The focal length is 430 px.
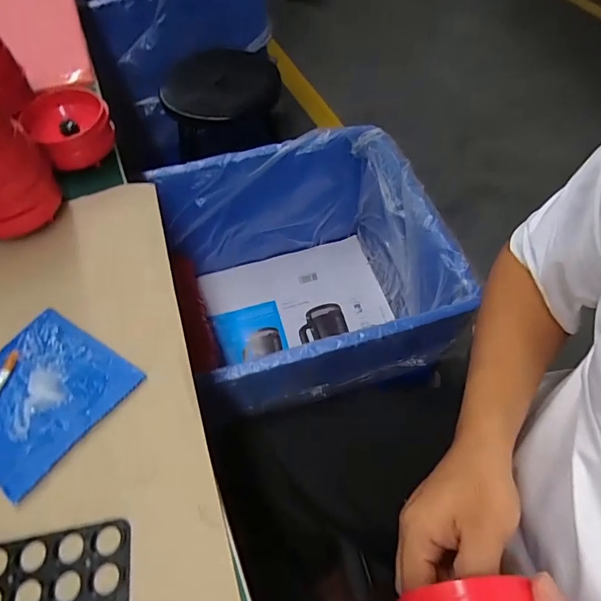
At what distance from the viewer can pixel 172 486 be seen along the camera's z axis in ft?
1.006

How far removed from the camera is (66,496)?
11.69 inches

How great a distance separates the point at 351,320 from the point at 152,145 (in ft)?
2.881

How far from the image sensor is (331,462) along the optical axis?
527mm

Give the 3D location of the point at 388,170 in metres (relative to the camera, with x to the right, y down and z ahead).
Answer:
(0.147, -0.217, 0.714)

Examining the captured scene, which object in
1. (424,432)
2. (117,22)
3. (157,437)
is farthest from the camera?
(117,22)

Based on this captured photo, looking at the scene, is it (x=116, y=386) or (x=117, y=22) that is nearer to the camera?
(x=116, y=386)

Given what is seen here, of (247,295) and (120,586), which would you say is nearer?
(120,586)

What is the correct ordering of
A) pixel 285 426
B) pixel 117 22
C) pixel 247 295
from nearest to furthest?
pixel 285 426
pixel 247 295
pixel 117 22

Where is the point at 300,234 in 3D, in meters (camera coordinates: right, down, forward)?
(-0.001, -0.143, 0.920)

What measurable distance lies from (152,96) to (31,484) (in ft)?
3.877

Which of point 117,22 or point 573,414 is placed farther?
point 117,22

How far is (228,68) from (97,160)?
0.849 metres

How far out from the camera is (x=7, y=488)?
0.975 ft

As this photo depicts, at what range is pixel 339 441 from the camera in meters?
0.534

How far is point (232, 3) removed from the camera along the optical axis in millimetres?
1228

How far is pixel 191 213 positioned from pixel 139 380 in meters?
0.503

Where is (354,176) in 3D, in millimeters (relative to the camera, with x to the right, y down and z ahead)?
(107, -246, 846)

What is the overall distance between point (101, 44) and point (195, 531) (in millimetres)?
1243

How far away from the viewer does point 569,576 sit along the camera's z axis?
284 millimetres

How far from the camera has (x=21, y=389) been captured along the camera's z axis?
331 millimetres

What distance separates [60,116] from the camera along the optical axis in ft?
1.553

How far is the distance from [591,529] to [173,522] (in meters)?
0.283
